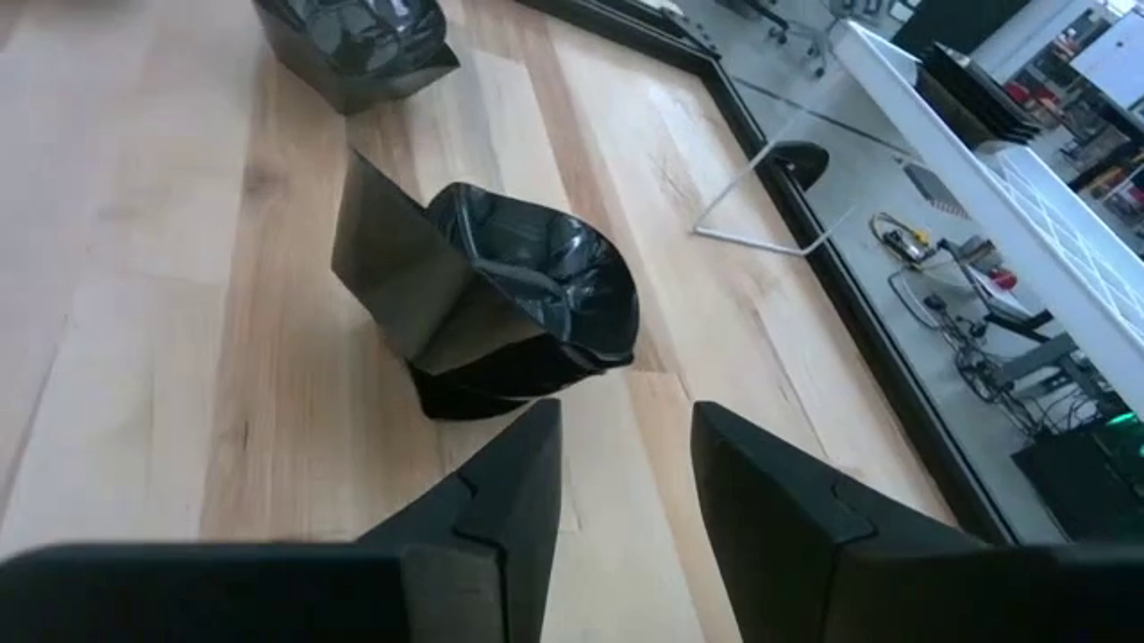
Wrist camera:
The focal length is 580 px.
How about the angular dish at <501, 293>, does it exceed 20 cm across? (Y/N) N
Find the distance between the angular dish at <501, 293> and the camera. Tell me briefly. Somewhere near 15.9 cm.
